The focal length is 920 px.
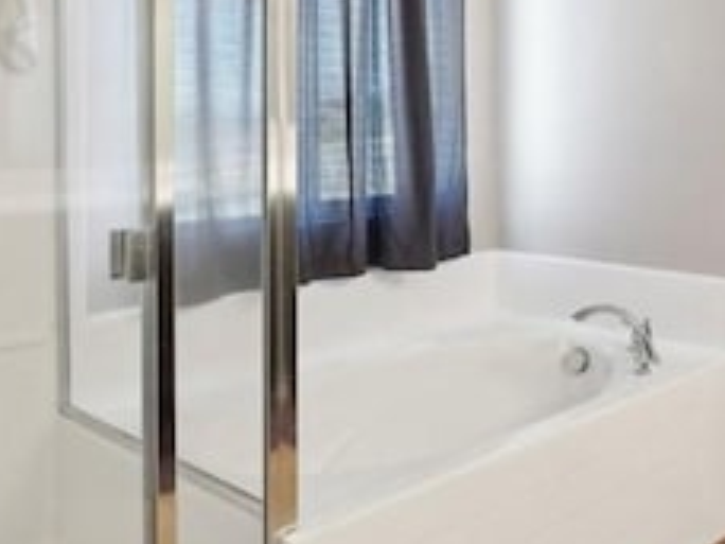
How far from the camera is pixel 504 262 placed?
333 cm

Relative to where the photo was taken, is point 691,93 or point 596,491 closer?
point 596,491

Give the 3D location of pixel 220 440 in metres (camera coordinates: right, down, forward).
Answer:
(-0.23, 0.29, 1.84)

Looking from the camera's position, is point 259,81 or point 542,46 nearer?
point 259,81

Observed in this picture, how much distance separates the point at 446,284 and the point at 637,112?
2.90ft

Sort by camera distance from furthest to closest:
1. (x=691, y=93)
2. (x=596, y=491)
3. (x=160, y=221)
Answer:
(x=691, y=93)
(x=596, y=491)
(x=160, y=221)

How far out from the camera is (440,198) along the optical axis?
3067 millimetres

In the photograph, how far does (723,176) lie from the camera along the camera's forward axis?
8.63 ft

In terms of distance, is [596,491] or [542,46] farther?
[542,46]

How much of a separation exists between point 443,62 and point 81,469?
1.59 meters

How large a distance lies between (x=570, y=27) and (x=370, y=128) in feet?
2.55

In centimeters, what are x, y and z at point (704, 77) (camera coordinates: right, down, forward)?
(104, -59, 264)

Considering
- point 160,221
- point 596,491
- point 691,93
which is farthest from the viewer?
point 691,93

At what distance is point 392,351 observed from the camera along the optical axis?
2934 mm

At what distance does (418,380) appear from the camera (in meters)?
2.92

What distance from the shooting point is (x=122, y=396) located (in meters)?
2.01

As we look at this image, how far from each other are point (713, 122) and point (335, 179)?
1.16 metres

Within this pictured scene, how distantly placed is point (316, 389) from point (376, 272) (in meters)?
0.48

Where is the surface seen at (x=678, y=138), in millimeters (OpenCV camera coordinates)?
(986, -410, 2733)

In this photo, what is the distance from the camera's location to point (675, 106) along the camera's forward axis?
8.95 feet

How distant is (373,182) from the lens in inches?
116

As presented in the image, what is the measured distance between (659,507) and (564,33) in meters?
1.55

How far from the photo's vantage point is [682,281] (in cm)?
278
